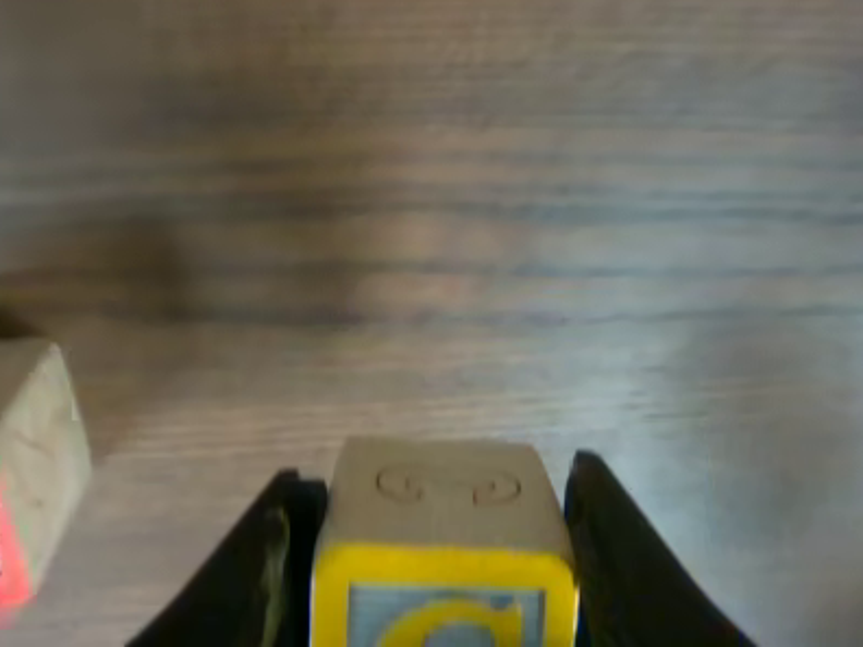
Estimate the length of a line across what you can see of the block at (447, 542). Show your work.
True size ~ 2.8 cm
Edges: (319, 542), (569, 542)
Size in the image = 569 - 319 = 250 px
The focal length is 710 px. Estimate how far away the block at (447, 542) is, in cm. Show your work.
Distance = focal length * true size / size in the image = 710 * 2.8 / 250 = 8.0 cm
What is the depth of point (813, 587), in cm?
17.1
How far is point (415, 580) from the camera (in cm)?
7.7
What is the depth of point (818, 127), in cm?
12.6
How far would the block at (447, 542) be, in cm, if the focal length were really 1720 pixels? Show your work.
Distance = focal length * true size / size in the image = 1720 * 2.8 / 250 = 19.3 cm
